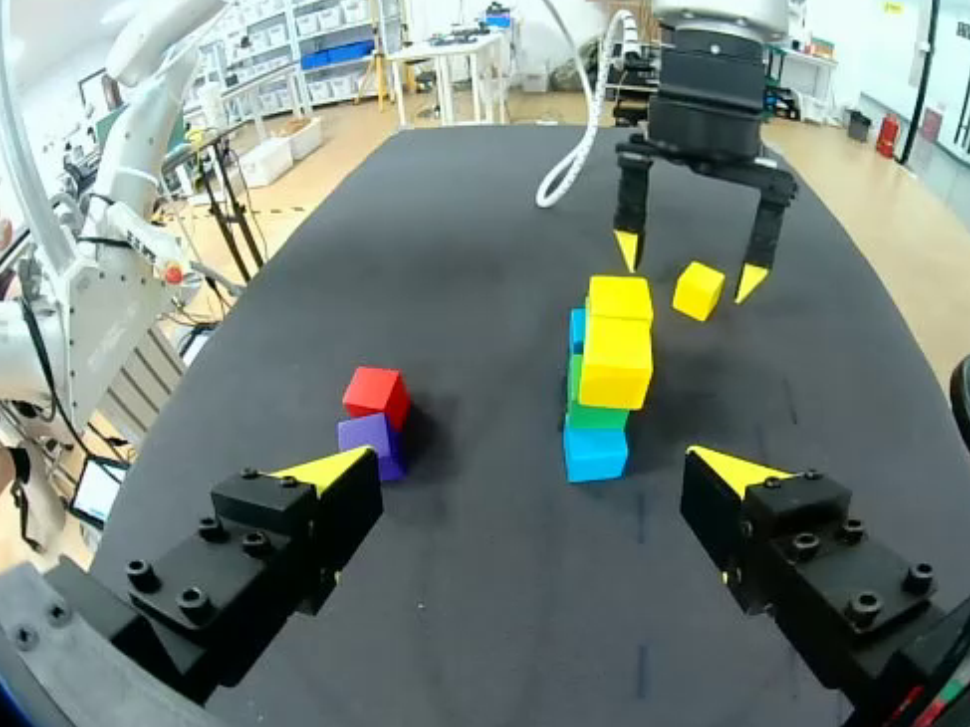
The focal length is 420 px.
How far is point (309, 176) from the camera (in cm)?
243.0
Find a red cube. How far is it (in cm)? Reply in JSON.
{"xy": [377, 391], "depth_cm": 23.6}
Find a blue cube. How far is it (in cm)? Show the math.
Position in the image: (594, 451)
Endpoints: (564, 454), (626, 454)
Apparent size = 626 - 564 = 62 px
Physical size ≈ 3.2 cm
Distance = focal length * physical size / apparent size = 420 * 3.2 / 62 = 21.7 cm
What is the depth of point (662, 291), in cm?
34.8
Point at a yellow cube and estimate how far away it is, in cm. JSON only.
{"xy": [700, 285], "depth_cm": 31.0}
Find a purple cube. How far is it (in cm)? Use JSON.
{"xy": [367, 431], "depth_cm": 21.4}
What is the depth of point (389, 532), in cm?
19.8
